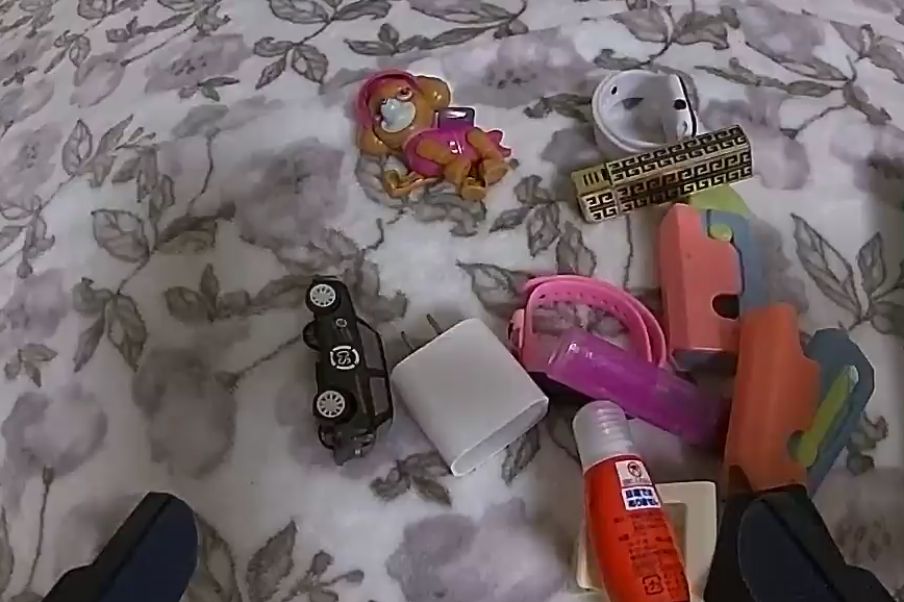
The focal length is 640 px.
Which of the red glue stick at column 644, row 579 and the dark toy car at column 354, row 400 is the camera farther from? The dark toy car
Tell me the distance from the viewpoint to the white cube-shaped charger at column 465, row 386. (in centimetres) 22.4 centimetres
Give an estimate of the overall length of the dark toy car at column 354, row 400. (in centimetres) 6.8 centimetres
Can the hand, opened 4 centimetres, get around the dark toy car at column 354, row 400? Yes
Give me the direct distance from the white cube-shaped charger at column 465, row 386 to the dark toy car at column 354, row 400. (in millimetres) 39 millimetres
